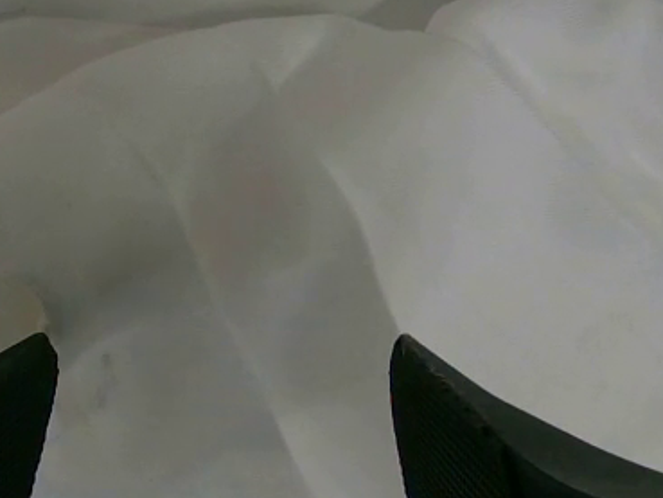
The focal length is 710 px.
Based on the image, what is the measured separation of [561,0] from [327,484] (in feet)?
0.505

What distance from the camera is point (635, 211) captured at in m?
0.206

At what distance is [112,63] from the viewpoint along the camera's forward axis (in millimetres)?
170

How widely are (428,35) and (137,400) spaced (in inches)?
5.11

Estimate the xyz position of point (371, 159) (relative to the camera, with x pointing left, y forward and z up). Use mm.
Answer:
(-10, 199, 25)

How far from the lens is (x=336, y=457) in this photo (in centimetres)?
21.7

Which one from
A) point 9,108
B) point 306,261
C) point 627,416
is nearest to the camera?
point 9,108

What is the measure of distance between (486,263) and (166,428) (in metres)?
0.104

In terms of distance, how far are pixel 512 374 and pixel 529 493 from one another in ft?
0.451

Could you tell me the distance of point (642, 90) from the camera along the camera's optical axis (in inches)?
7.95

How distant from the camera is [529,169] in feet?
0.647

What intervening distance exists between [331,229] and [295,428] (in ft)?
0.206

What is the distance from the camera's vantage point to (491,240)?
0.660 feet

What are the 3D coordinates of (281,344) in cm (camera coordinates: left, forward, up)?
(1.5, 20.1, -2.7)

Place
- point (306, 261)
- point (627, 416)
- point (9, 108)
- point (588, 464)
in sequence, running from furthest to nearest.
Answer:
1. point (627, 416)
2. point (306, 261)
3. point (9, 108)
4. point (588, 464)

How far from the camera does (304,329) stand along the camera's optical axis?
0.200m

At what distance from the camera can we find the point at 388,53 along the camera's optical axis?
19.7 cm

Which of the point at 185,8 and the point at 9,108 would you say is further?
the point at 185,8

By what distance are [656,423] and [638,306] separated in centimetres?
3.7

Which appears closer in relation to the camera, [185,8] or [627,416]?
[185,8]

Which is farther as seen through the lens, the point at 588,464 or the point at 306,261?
the point at 306,261

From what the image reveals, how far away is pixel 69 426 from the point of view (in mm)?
202

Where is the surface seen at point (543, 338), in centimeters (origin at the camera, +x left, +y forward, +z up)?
(-6.0, 21.0, -2.6)
